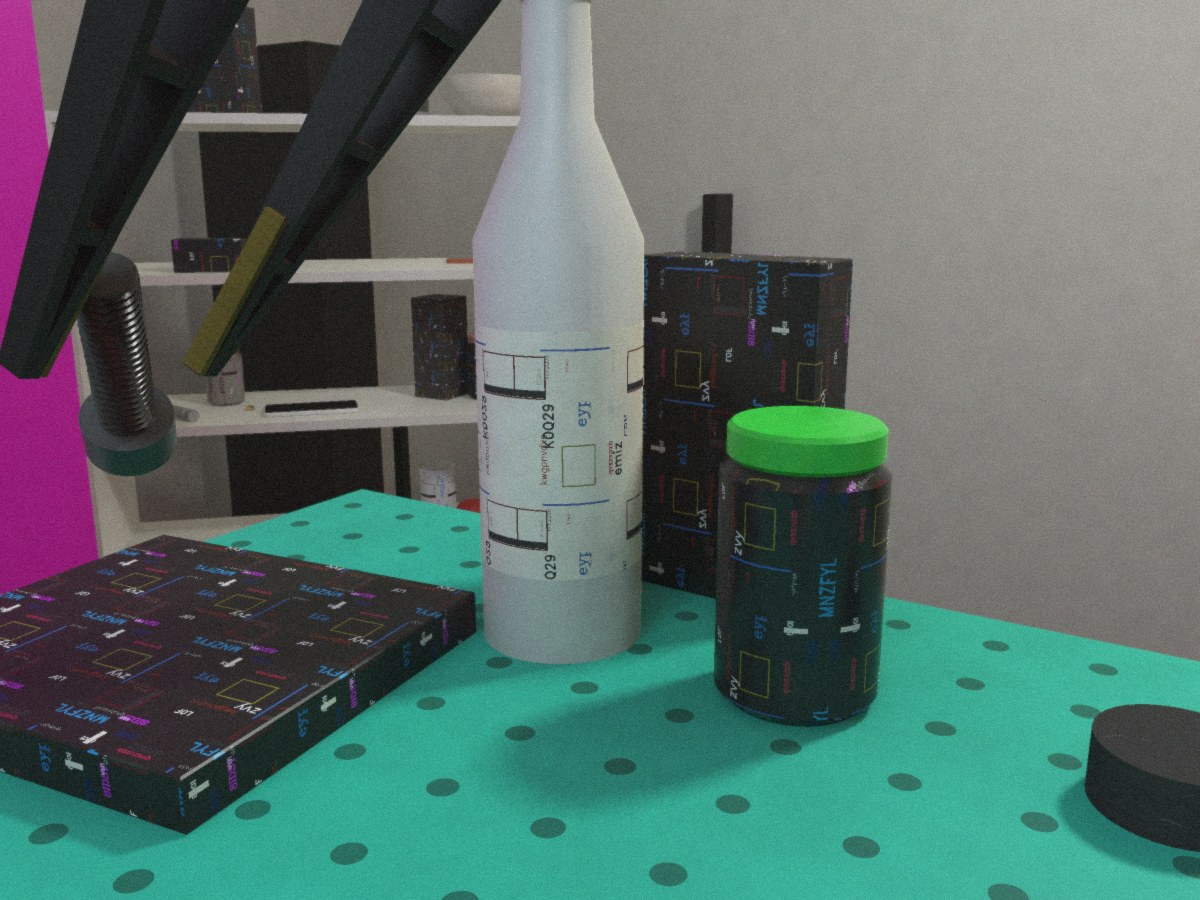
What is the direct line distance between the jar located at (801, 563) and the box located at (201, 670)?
approx. 24 cm
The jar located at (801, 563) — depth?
approx. 41 cm
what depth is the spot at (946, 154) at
approx. 267 cm
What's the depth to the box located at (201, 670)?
approx. 43 cm
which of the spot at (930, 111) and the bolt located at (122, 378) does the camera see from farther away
the spot at (930, 111)
